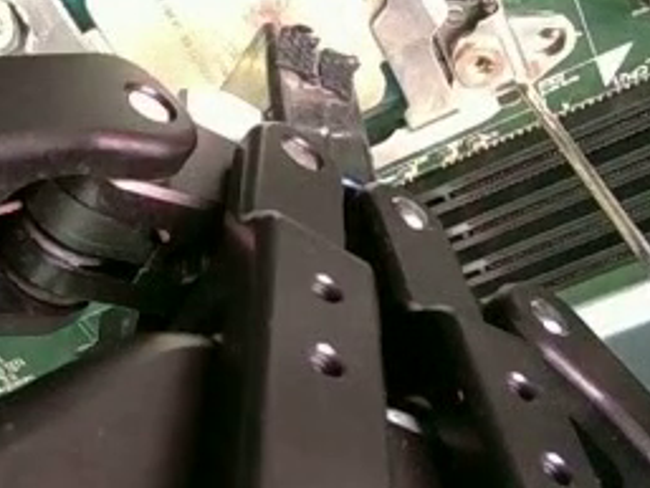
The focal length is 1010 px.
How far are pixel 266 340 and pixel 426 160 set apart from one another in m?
0.118

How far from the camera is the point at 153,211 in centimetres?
11.5

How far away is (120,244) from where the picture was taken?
115 millimetres

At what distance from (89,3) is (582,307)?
12.4cm

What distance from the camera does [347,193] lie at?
0.136m

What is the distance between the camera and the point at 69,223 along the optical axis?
4.39 inches

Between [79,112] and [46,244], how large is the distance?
1.6 centimetres

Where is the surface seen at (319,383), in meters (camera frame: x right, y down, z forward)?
(-0.001, 0.012, 0.085)

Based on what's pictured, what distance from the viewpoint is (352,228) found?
5.15 inches

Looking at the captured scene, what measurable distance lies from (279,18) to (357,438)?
0.337 feet

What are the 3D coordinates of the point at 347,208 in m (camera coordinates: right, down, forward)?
(0.003, -0.005, 0.135)

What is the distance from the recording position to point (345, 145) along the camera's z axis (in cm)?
14.5

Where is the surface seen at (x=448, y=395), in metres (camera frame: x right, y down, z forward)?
(0.012, 0.015, 0.103)

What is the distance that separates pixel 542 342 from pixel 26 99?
67 mm

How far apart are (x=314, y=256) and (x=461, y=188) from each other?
0.335 ft

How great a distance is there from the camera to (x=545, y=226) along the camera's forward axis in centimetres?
20.8

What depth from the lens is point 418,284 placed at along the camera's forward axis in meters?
0.118

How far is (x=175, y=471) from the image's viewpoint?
0.253ft
